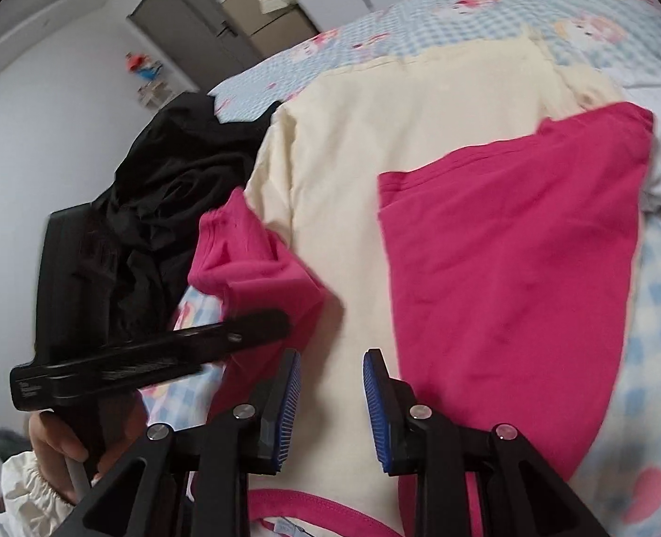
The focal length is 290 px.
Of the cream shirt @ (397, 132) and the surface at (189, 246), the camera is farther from the surface at (189, 246).
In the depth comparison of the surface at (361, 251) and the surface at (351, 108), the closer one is the surface at (361, 251).
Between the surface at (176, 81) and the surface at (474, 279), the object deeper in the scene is the surface at (176, 81).
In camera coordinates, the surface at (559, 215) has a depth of 0.126 m.
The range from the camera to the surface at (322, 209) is 0.287 m.
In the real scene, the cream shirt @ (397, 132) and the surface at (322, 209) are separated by 0.137 m, point to point.
